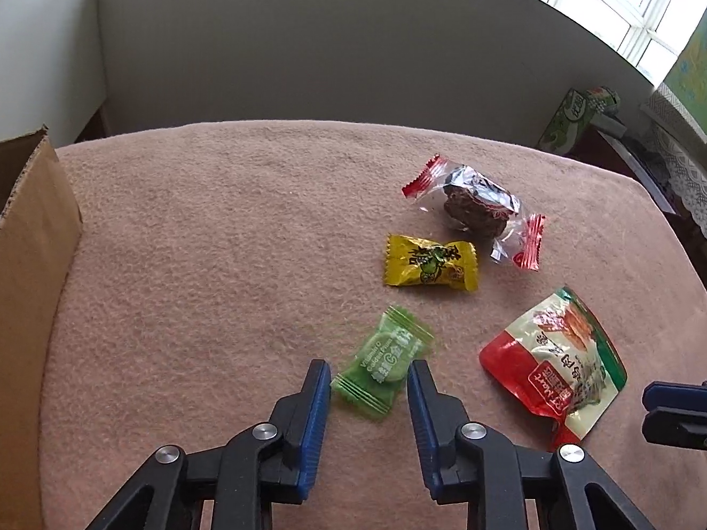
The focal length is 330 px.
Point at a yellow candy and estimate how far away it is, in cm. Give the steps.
Position in the image: (415, 261)
Edge pixels: (385, 259), (477, 267)
Span in the image = √((477 - 385)² + (267 - 259)²) = 92 px
True span ≈ 4.8 cm
Depth = focal length · true span / span in the image = 330 · 4.8 / 92 = 17.2 cm
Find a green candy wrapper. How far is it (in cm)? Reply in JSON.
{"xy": [370, 384], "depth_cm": 12.5}
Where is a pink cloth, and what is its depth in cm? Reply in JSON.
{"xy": [231, 254], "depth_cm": 14.6}
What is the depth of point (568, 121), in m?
0.708
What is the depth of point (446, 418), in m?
0.085
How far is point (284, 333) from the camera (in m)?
0.132
